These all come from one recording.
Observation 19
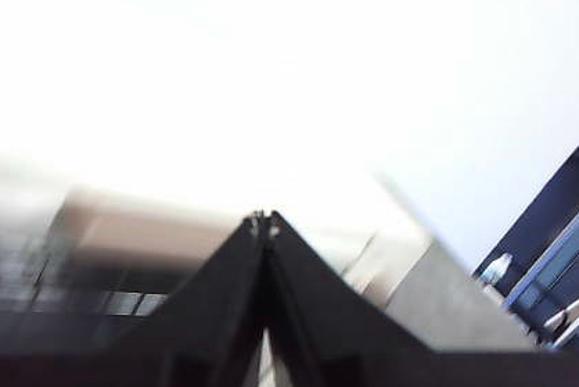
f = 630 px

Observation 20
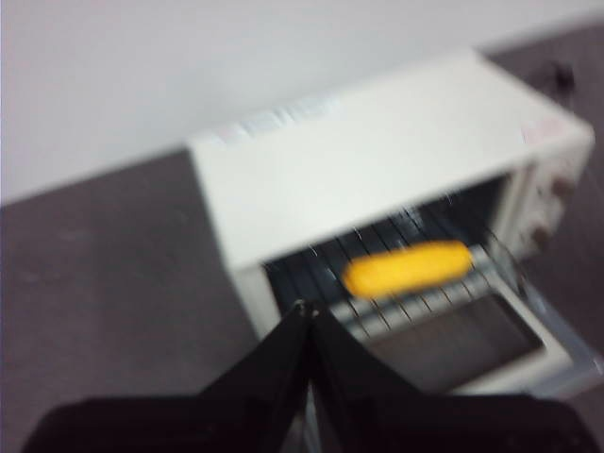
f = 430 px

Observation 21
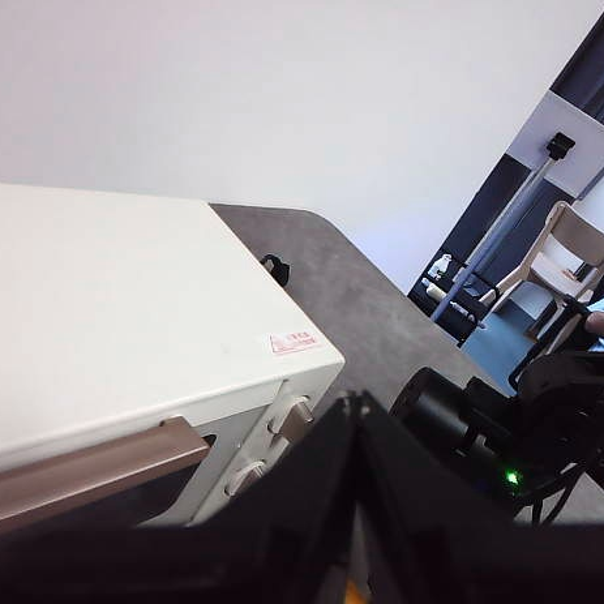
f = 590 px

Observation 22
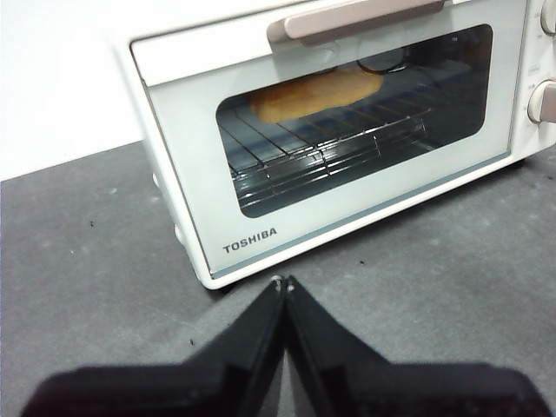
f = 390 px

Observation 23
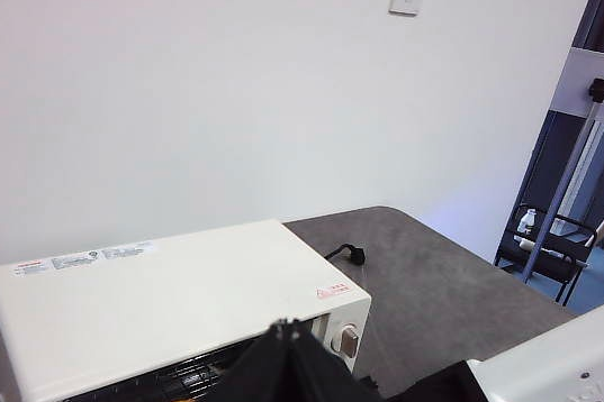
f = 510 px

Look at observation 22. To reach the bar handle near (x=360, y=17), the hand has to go right.
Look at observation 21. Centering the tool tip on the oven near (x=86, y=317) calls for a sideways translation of 14.9 cm left.
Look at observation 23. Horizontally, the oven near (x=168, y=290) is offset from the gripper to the left.
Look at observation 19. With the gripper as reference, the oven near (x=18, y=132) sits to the left.
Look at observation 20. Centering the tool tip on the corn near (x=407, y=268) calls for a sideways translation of 10.2 cm right.
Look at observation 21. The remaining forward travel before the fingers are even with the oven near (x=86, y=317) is 19.6 cm.
